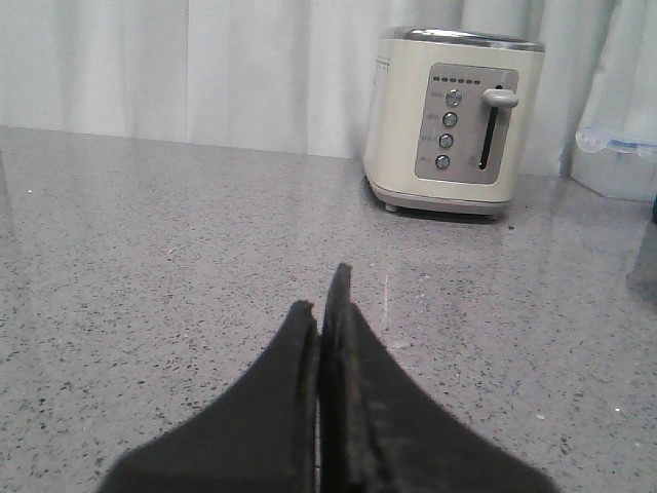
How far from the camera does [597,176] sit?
0.684m

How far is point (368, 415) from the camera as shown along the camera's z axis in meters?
0.069

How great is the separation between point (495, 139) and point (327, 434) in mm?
446

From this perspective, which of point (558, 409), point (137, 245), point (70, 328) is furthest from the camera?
point (137, 245)

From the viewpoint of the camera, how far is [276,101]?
73.9 cm

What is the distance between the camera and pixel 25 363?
0.257 metres

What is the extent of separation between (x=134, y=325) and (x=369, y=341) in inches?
9.40

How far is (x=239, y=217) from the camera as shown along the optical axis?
1.583ft

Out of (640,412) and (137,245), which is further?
(137,245)

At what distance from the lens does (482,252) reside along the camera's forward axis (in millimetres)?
450

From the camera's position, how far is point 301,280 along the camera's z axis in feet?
1.203

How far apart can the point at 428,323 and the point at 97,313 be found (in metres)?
0.204

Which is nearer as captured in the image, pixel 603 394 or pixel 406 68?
pixel 603 394

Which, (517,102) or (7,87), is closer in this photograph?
(517,102)

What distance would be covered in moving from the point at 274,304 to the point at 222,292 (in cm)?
3.8

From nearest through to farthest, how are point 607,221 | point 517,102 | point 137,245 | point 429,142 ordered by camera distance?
point 137,245 < point 517,102 < point 429,142 < point 607,221

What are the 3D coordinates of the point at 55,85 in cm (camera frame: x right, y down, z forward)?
(-39.1, -20.0, 73.2)

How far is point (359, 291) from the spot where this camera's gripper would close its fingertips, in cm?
24.4

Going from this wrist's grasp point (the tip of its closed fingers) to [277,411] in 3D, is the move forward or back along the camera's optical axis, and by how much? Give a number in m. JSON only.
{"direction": "back", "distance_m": 0.047}

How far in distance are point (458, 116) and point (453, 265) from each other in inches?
5.94

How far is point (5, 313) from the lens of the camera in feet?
0.972

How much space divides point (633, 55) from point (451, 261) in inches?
19.54

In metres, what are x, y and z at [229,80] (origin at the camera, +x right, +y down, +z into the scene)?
(-0.143, -0.208, 0.727)

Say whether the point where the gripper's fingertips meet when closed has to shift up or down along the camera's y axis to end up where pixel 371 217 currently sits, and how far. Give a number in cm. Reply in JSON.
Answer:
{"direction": "up", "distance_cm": 4.2}

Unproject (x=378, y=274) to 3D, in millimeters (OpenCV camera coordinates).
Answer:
(38, 37, 386)

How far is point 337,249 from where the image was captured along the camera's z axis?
0.427m

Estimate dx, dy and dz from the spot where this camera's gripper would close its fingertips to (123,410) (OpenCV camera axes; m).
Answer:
(-0.093, 0.051, 0.115)
